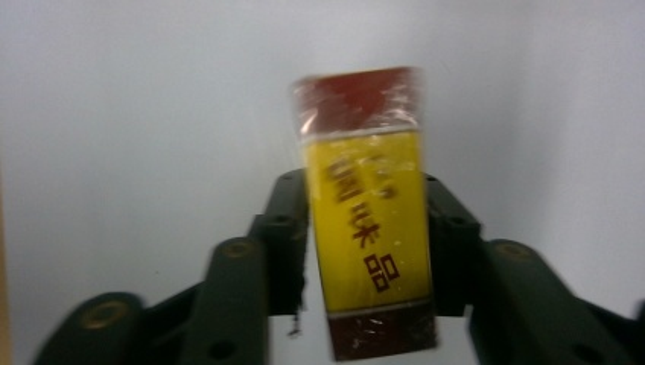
Question: quick q: pixel <476, 151> farther from cam than pixel <323, 152>? Write 1 for yes and 0 for no.
Answer: 1

Question: I'd like the distance from the camera to pixel <417, 17>. I need it in cm. No need to be exact.
Answer: It's about 18 cm away.

Question: Pixel <120, 19> vs pixel <387, 236>: is the first one farther from the camera? Write 1 for yes and 0 for no.
Answer: 1

Question: Tell me how far into the scene pixel <562, 190> sits, measured from the camera. I need it in cm. No need to be exact.
Answer: Pixel <562, 190> sits about 19 cm away.

Question: Pixel <95, 46> is how far from the camera in cm? No need to be exact.
Answer: About 18 cm from the camera.

